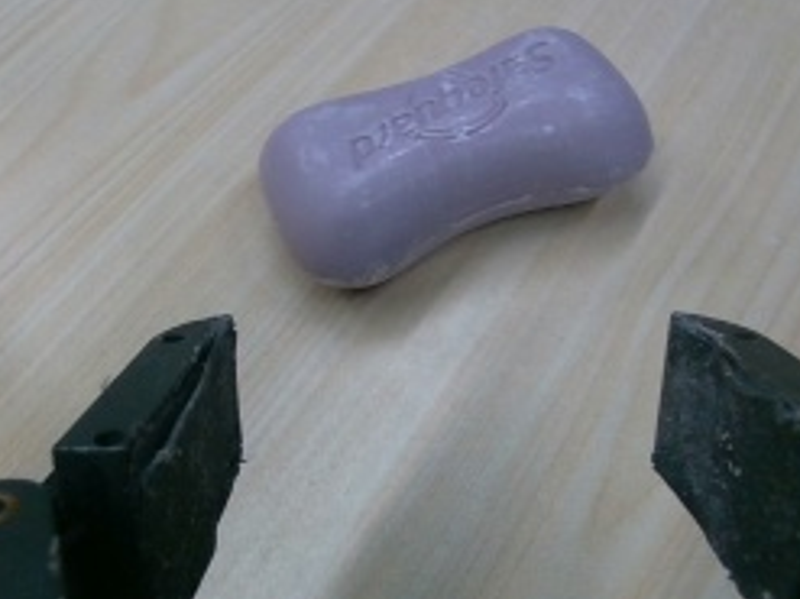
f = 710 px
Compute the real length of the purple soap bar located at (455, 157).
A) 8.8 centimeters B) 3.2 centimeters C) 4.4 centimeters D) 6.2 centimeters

A

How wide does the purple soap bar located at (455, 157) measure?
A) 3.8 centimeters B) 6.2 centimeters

A

